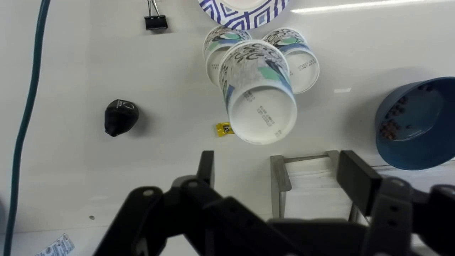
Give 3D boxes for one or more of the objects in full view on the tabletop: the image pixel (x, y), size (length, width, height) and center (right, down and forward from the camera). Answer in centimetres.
black plastic object: [121, 115], [5.2, 5.2, 5.7], [-18.5, -2.4, 47.0] cm

